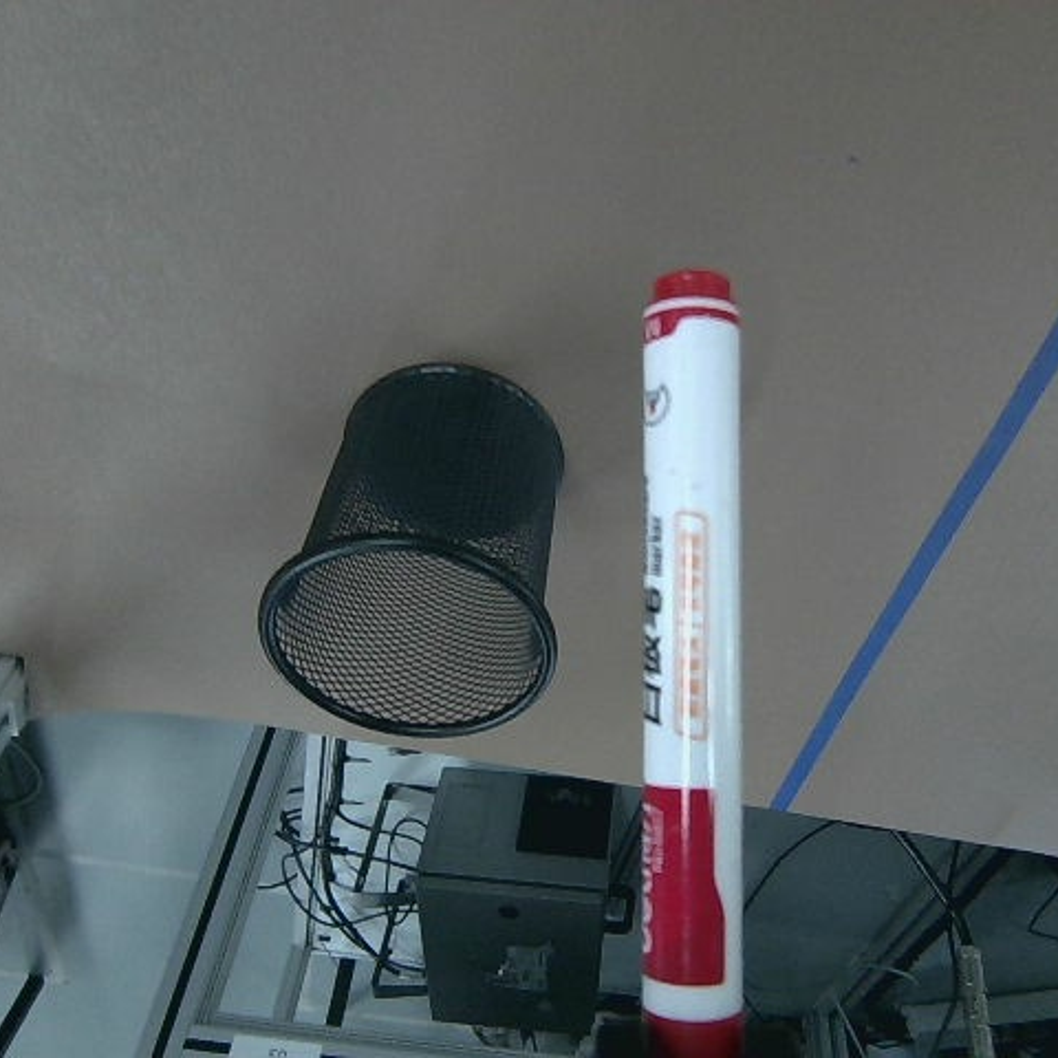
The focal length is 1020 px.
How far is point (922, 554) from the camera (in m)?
0.419
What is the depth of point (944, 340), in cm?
35.3
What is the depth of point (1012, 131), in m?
0.306
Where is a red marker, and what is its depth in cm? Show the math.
Location: (693, 865)
Edges: (644, 664), (739, 664)
Apparent size = 739 - 644 = 95 px
Physical size: about 1.3 cm
Depth = focal length * physical size / apparent size = 1020 * 1.3 / 95 = 14.0 cm
